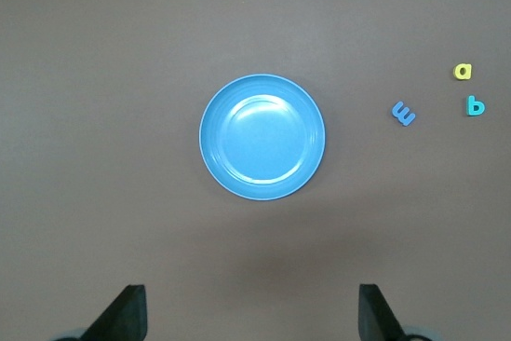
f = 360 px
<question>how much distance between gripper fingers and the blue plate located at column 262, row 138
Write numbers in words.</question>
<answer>forty-three centimetres</answer>
